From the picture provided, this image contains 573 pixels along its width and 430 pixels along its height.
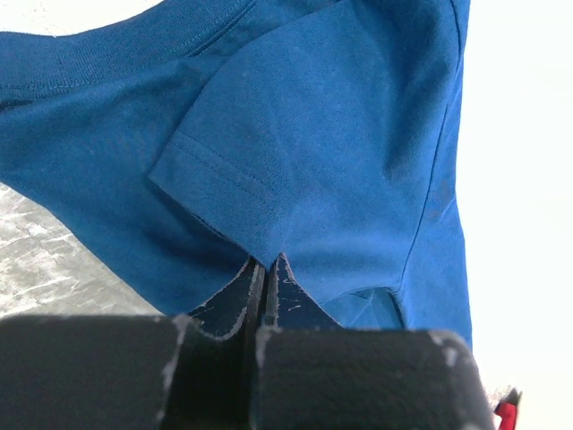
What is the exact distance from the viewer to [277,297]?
0.305 feet

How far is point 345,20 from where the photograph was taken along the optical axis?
0.200 m

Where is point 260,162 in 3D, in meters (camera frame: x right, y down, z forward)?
(-0.012, -0.027, 0.176)

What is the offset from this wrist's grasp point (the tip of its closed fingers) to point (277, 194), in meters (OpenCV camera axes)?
(0.002, -0.029, 0.028)

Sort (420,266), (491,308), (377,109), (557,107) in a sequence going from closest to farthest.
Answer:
(377,109)
(420,266)
(557,107)
(491,308)

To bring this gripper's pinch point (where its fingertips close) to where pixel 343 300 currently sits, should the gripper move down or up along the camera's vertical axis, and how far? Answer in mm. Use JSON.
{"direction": "down", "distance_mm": 46}

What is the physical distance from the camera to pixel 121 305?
193 mm

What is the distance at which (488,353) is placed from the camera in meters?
0.467

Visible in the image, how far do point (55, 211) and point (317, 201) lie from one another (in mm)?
134

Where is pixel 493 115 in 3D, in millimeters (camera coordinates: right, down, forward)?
(177, -87, 295)

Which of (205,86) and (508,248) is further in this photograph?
(508,248)

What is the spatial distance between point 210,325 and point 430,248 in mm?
271

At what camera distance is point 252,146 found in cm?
17.6

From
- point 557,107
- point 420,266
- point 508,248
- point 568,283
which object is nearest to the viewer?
point 420,266

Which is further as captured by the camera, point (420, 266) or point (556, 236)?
point (556, 236)

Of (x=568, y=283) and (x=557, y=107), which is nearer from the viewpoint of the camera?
(x=557, y=107)

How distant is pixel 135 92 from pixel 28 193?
0.064 m

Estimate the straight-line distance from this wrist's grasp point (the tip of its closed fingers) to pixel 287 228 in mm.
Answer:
43

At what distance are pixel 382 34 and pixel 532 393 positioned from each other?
71.5cm

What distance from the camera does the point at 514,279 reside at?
426 millimetres

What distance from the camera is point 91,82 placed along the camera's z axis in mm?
149

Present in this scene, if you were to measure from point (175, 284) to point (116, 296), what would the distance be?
1.27 inches

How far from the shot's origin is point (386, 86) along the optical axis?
0.224 meters

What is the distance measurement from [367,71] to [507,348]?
1.558 feet

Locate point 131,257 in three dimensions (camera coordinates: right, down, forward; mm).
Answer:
(-80, 21, 180)

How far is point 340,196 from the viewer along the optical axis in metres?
0.222

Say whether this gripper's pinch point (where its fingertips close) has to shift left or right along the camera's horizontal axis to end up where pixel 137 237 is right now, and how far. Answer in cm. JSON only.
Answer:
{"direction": "left", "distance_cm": 7.0}
